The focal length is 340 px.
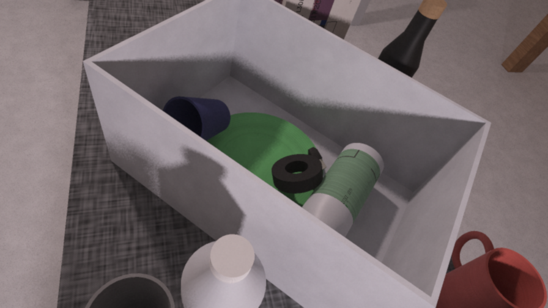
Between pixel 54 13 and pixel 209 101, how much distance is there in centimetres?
187.6

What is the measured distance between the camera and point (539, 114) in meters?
2.233

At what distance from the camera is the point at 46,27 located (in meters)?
1.752

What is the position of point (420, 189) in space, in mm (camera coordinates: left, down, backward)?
(-219, 53, -511)

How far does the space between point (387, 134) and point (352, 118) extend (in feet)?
0.185

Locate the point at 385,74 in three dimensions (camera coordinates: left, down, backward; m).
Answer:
(-0.145, -0.104, -0.446)

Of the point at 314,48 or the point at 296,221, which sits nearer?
the point at 296,221

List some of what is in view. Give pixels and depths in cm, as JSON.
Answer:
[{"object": "mug", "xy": [479, 283], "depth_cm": 37.5}, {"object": "cup", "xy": [191, 118], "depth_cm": 49.0}, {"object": "bottle", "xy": [345, 187], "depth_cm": 43.5}]

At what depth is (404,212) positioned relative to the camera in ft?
1.674

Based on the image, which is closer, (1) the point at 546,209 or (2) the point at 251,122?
(2) the point at 251,122

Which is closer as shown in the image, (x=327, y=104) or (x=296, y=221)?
(x=296, y=221)

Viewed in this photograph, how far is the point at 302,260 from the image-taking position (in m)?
0.333

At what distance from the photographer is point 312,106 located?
0.548 meters

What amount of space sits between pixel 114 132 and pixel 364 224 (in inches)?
13.83

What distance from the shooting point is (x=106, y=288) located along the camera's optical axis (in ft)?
0.914

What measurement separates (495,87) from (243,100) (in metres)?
2.351

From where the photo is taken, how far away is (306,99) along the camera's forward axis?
0.548 metres

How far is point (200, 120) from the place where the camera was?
50.3 cm
